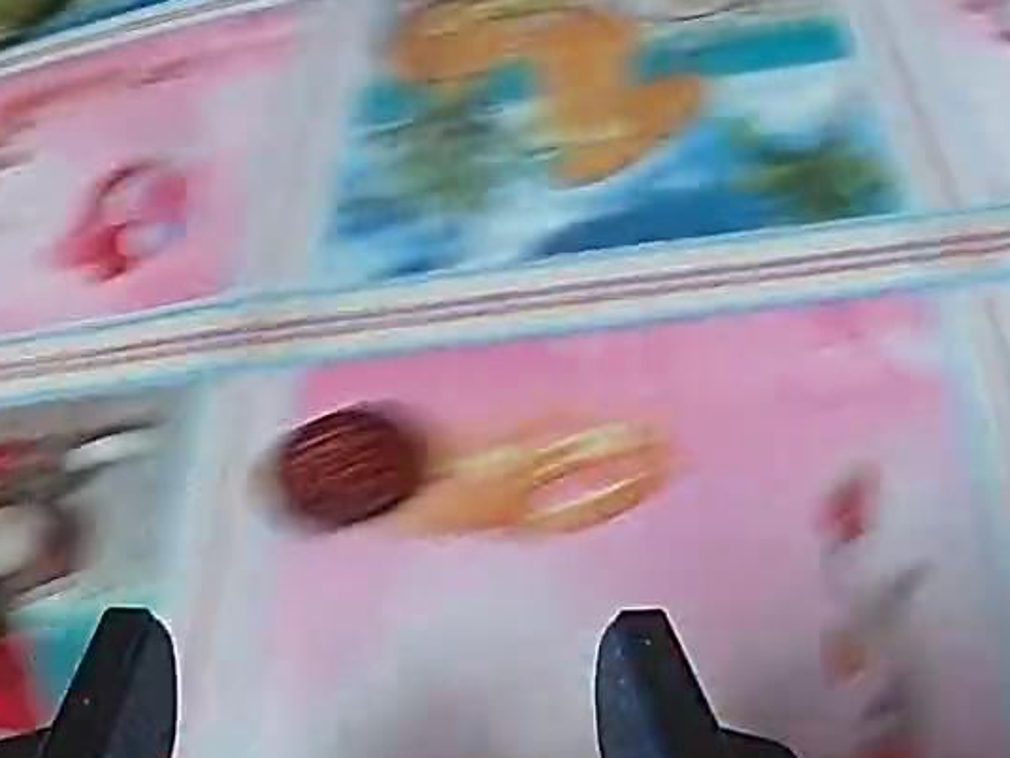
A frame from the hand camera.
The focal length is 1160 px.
What's the z-distance of the red date at pixel x=347, y=459 from the camera?
(1) 13.9 cm
(2) 21.5 cm
=> 2
Is the red date at pixel x=347, y=459's width under 4.2 cm?
(1) Yes
(2) No
=> 1
